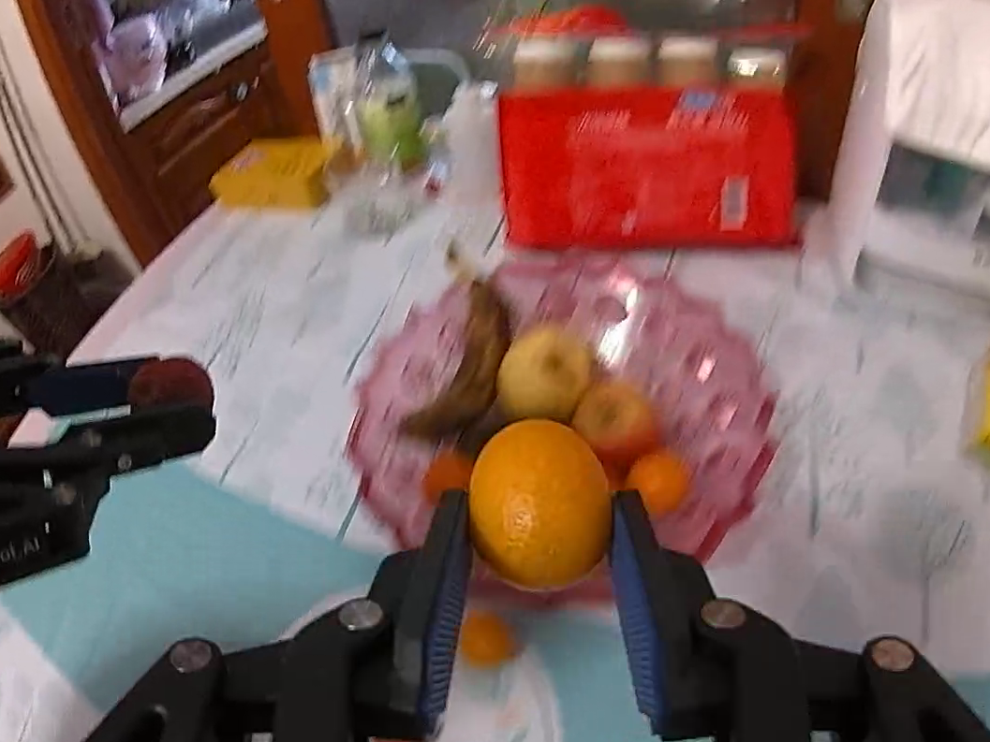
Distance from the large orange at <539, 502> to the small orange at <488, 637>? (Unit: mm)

241

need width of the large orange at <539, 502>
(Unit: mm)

29

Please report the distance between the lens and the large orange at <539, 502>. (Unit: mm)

108

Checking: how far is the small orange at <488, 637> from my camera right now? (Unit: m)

0.305

